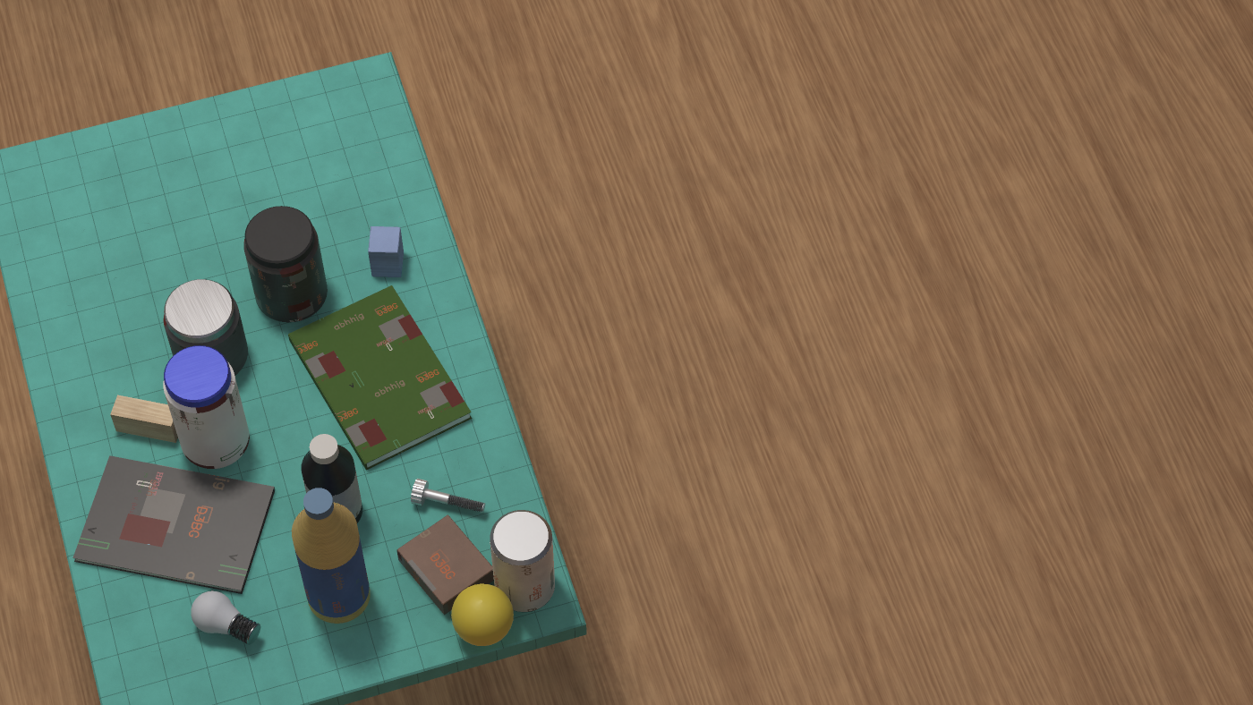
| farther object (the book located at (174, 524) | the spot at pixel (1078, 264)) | the spot at pixel (1078, 264) |
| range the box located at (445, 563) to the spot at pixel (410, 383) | 24 centimeters |
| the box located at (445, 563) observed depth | 280 centimeters |
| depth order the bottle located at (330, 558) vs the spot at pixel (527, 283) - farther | the spot at pixel (527, 283) |
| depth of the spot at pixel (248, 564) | 282 centimeters |
